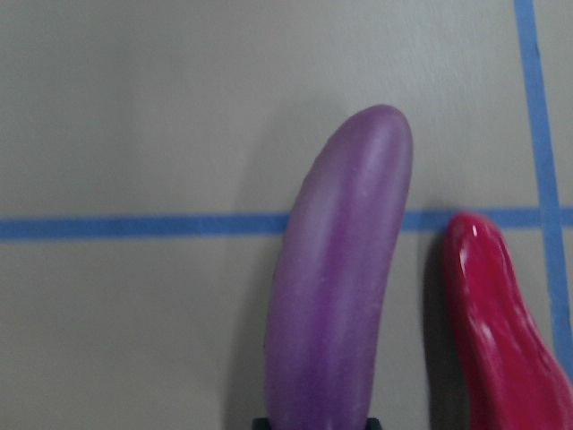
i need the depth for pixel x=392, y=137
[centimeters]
15.3 centimeters

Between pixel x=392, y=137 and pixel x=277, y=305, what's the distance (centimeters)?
7.4 centimeters

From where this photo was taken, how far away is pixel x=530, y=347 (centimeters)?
16.4 centimeters

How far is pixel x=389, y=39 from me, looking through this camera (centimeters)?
20.4 centimeters

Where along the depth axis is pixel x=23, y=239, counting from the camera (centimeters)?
18.8 centimeters

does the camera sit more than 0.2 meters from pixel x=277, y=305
No

